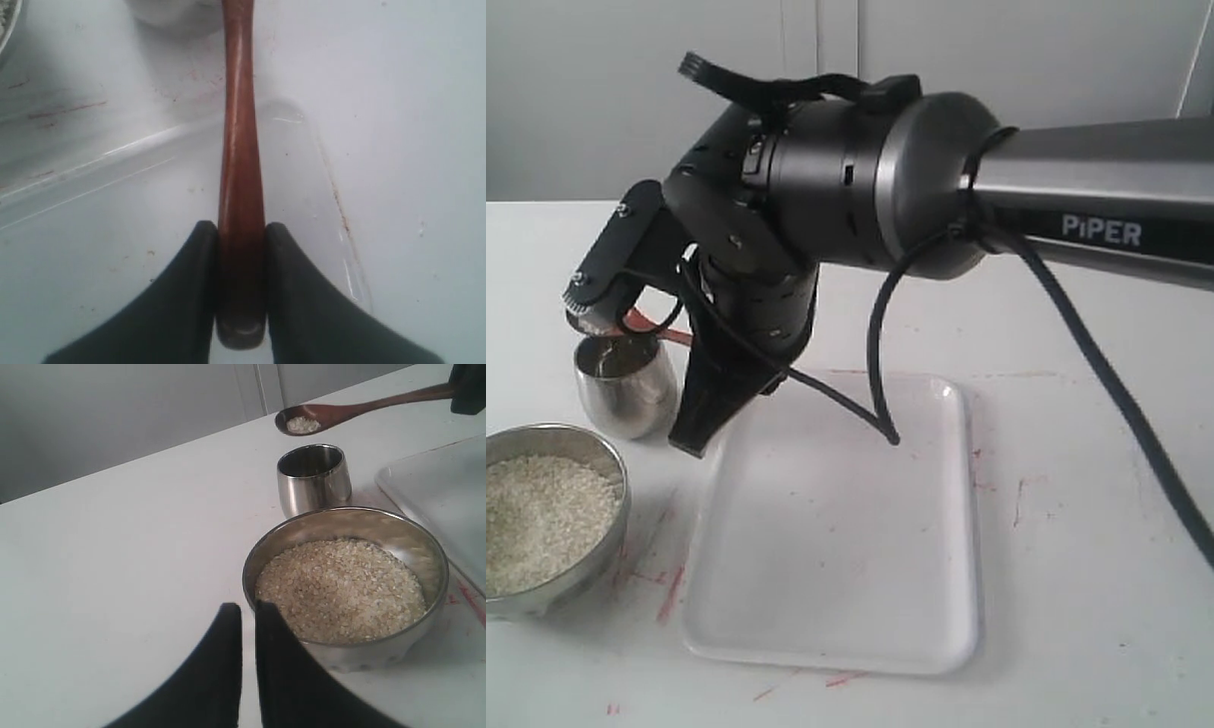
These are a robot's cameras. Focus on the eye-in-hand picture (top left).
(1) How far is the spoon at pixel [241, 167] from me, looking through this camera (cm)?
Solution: 11.2 cm, roughly.
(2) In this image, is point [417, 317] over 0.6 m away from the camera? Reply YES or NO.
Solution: NO
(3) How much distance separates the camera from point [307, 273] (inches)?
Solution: Its depth is about 3.5 in.
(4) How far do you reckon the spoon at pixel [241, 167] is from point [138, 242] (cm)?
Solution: My estimate is 13.8 cm.
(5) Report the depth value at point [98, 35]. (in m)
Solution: 0.222 m.
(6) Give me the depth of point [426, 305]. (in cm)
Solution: It's roughly 31.6 cm from the lens.
